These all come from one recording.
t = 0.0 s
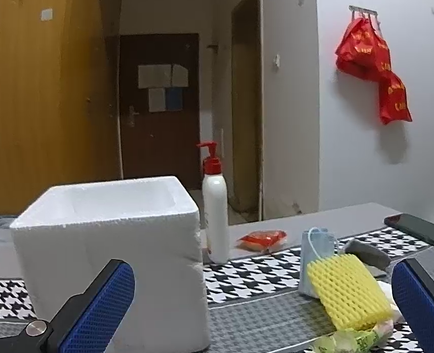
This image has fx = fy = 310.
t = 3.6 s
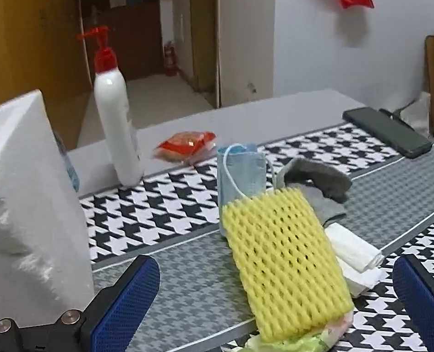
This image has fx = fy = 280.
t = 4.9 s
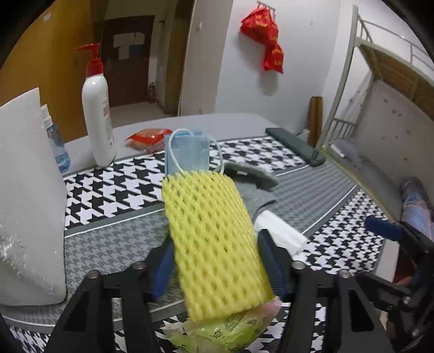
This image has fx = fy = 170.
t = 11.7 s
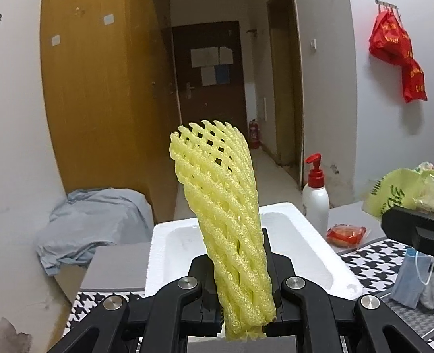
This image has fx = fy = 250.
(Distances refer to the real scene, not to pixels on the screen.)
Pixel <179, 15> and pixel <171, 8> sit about 19 centimetres from each other.
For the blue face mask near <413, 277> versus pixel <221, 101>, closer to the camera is the blue face mask near <413, 277>.
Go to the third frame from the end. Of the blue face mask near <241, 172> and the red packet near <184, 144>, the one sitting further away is the red packet.
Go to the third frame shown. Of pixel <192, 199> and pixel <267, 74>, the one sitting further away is pixel <267, 74>.
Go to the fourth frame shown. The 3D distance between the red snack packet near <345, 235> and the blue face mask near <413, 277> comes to 19 centimetres.
